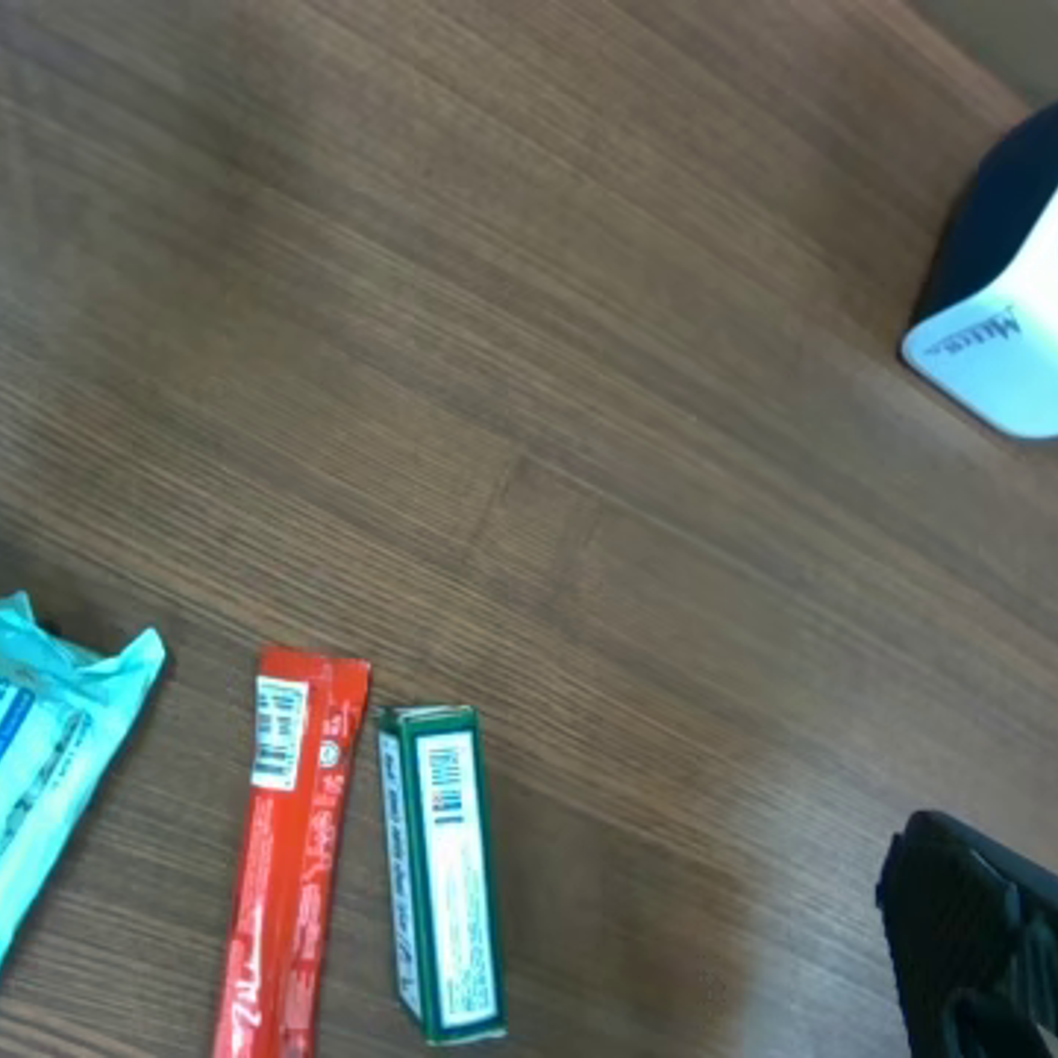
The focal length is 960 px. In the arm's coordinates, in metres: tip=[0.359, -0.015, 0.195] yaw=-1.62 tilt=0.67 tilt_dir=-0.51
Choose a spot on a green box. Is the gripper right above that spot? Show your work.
Green box: at (451, 965)
Spot straight below the gripper: (186, 725)
Gap right in the picture: about 0.073 m
Gap up in the picture: about -0.066 m
Picture right, in the arm's axes = (cos(yaw), sin(yaw)) = (cos(-1.62), sin(-1.62)) = (-0.049, -0.999)
Picture up, in the arm's axes = (-sin(yaw), cos(yaw)) = (0.999, -0.049)
Move = gap right * picture right + gap up * picture up = 0.073 * (-0.049, -0.999) + (-0.066) * (0.999, -0.049) = (-0.070, -0.070) m
New position = tip + move = (0.359, -0.015) + (-0.070, -0.070) = (0.289, -0.085) m
Length of the move = sqrt((-0.070)^2 + (-0.070)^2) = 0.099 m
Lined up (within 0.02 m)? 0.099 >= 0.02, so no
